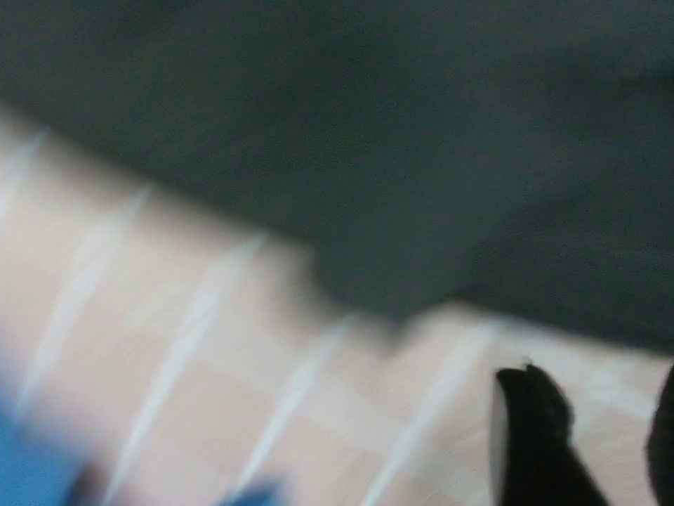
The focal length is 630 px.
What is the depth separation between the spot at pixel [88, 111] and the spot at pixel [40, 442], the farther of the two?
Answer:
roughly 2.8 cm
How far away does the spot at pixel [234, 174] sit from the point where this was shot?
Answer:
roughly 17.9 cm
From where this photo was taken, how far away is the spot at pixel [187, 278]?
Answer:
roughly 18.9 cm
